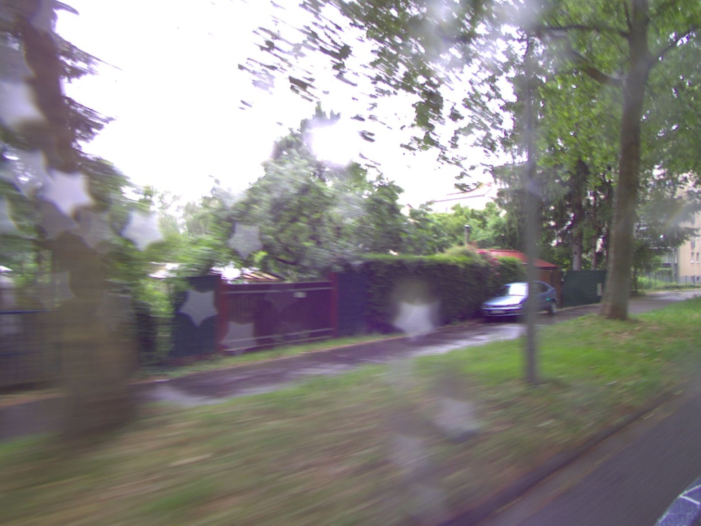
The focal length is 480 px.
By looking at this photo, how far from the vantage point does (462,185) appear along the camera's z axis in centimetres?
1466

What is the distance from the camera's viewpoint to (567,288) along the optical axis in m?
25.1

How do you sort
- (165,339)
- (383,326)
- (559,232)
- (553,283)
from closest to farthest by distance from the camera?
(165,339) < (383,326) < (553,283) < (559,232)

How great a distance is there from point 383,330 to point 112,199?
888cm

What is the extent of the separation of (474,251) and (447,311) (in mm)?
2891

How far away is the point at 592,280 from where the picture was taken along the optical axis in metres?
27.1

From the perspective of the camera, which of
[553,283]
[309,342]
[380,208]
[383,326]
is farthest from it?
[553,283]

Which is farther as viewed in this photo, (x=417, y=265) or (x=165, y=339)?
(x=417, y=265)

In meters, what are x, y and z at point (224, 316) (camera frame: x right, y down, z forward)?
(-3.14, 1.29, 11.68)

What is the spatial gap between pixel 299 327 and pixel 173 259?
14.6 feet

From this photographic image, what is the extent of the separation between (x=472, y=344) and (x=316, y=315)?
187 inches

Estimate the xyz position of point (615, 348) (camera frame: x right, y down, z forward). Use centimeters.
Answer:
(391, 122, 745)

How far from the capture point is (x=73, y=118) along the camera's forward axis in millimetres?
3455

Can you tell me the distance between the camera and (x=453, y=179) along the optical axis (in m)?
14.5

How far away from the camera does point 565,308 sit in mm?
22624

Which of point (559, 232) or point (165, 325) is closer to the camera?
point (165, 325)

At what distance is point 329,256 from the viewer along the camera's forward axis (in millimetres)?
17527

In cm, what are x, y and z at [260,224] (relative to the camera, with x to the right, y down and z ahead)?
(-321, -129, 1670)

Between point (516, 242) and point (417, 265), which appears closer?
point (417, 265)

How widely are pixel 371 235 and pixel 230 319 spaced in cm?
870

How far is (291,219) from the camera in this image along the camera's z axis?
1550 centimetres

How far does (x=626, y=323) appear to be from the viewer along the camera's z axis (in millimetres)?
10740

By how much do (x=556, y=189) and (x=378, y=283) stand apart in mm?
17556
